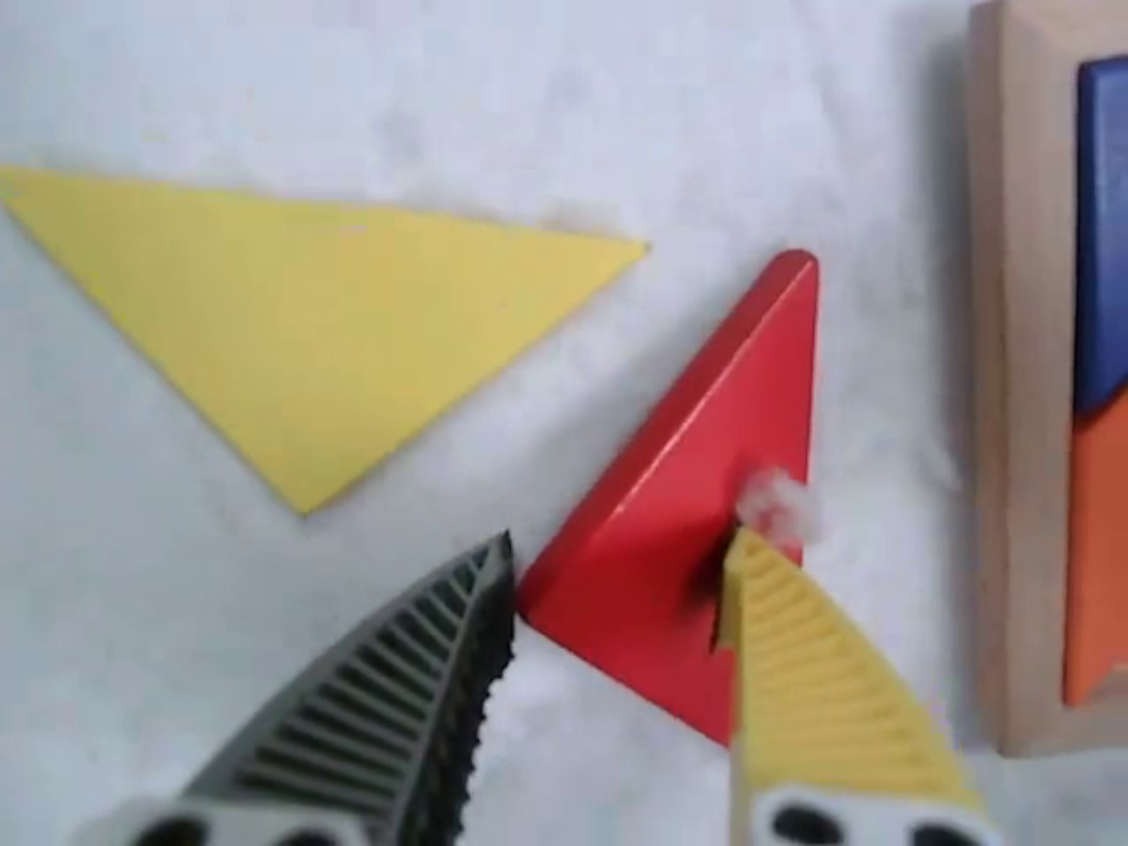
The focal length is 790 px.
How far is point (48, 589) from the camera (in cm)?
13.7
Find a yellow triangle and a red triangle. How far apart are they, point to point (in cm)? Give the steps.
Yellow triangle: at (319, 326), depth ≈ 12.0 cm
Red triangle: at (621, 589), depth ≈ 12.6 cm
Gap across the image ≈ 6.1 cm
Depth gap = 12.6 − 12.0 = 0.6 cm
Straight-line distance = √(gap across the image² + depth gap²) = √(6.1² + 0.6²) = 6.1 cm
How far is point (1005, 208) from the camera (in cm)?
11.0
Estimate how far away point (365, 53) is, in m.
0.11
